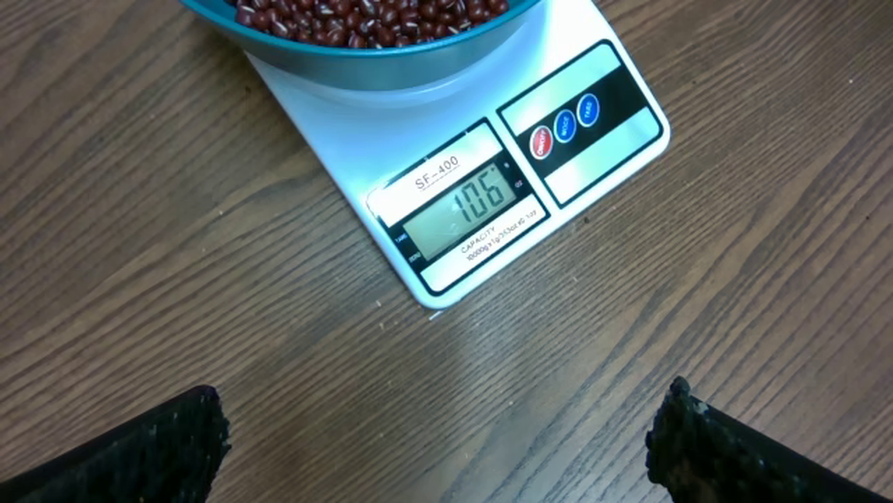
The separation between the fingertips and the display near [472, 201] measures 0.128 meters.
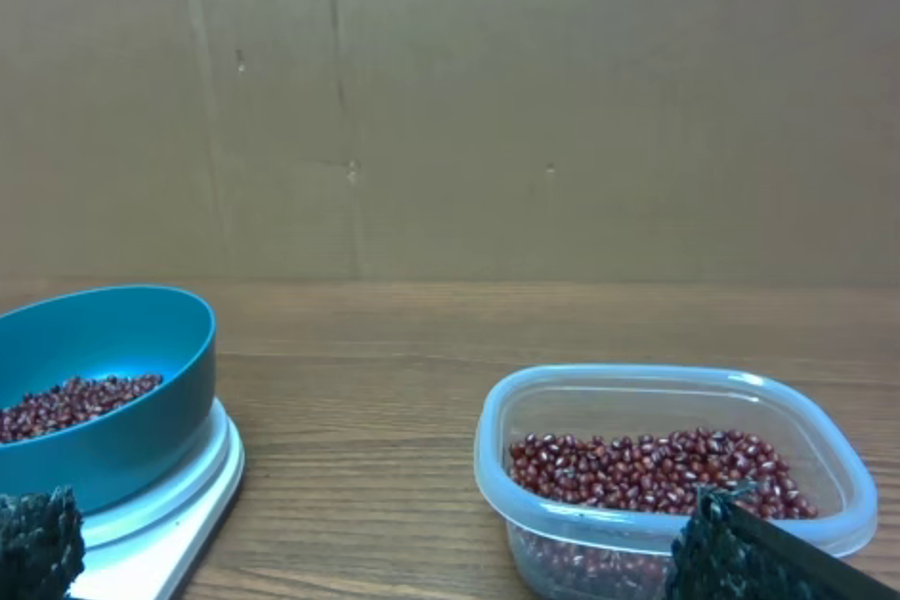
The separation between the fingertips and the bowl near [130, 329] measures 0.360 meters.
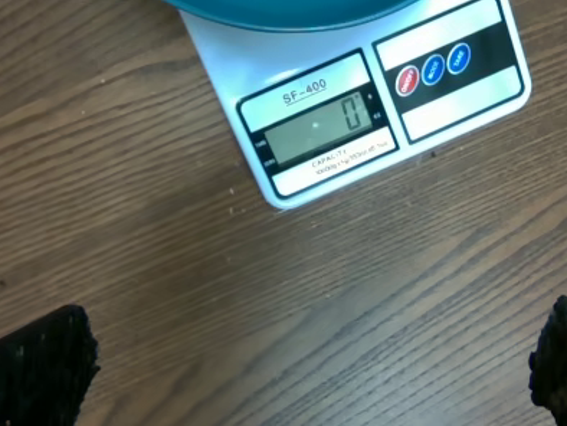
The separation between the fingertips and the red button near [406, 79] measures 0.165 meters.
